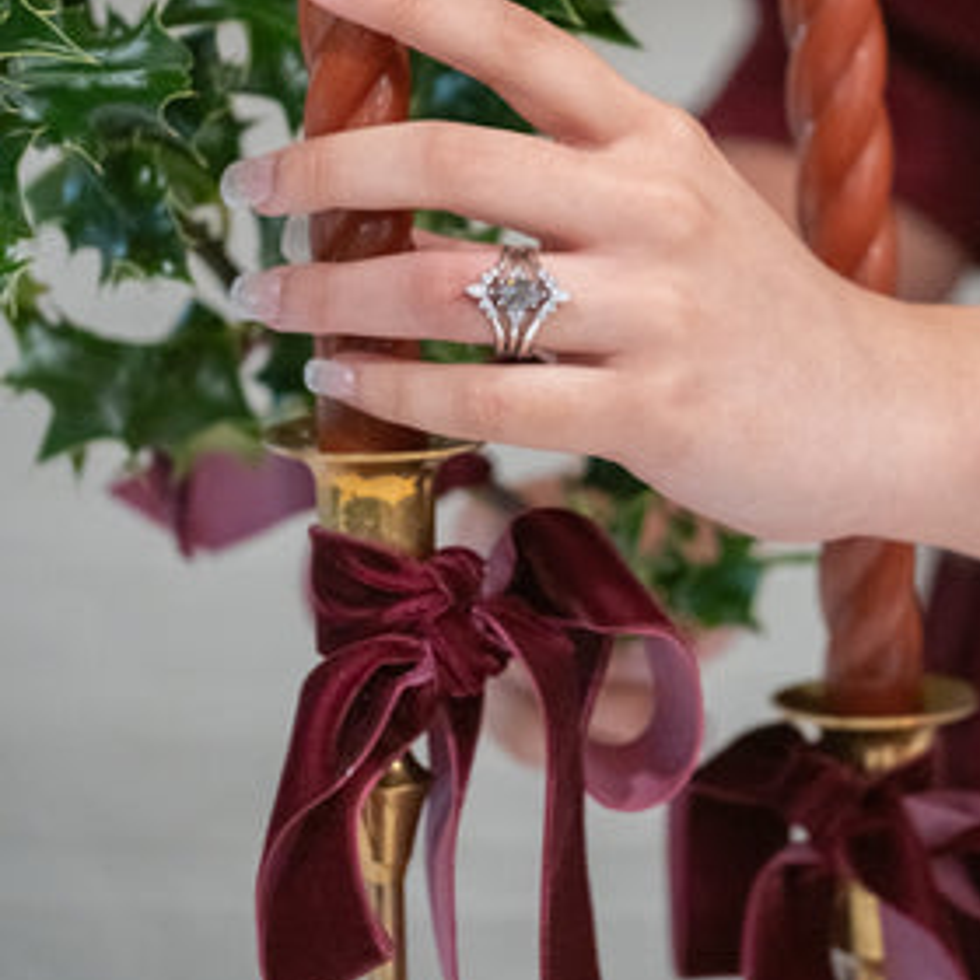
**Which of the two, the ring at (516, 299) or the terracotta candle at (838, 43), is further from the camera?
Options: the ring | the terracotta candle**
the terracotta candle

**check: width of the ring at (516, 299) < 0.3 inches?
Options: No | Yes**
No

